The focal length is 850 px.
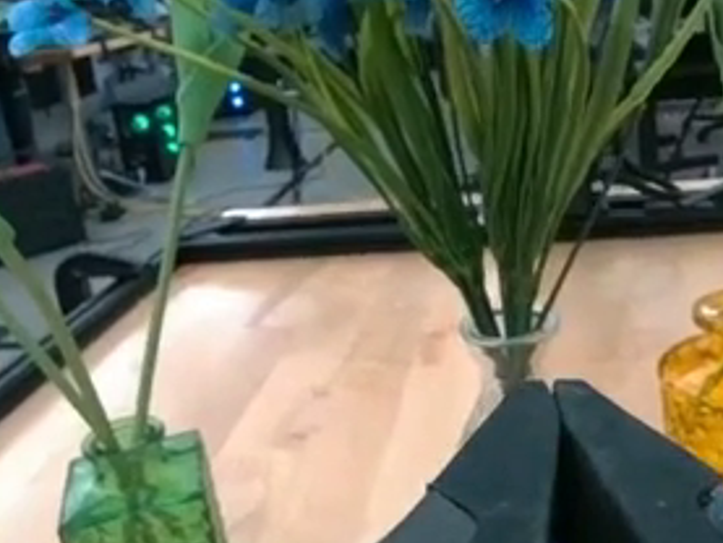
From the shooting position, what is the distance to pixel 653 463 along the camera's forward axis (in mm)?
76

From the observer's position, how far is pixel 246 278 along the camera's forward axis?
75.7cm

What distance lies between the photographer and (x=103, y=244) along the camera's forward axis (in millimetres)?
4020

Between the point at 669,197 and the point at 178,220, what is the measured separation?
0.530 metres

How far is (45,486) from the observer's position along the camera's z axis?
0.473 m

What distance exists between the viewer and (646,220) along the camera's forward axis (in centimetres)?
71.5

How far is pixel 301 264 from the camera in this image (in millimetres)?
769

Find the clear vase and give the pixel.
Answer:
[510, 353]

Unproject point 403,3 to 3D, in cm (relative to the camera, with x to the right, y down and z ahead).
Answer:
(1.4, -8.5, 27.2)

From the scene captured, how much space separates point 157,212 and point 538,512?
14.700ft

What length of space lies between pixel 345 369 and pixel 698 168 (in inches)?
17.81

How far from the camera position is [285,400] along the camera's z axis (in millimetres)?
524

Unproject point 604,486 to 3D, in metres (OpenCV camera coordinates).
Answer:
(0.022, 0.020, 0.074)

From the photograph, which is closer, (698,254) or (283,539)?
(283,539)

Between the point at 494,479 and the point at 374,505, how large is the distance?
345 millimetres

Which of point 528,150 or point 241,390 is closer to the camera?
point 528,150

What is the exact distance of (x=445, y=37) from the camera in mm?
249

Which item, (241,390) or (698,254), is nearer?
(241,390)
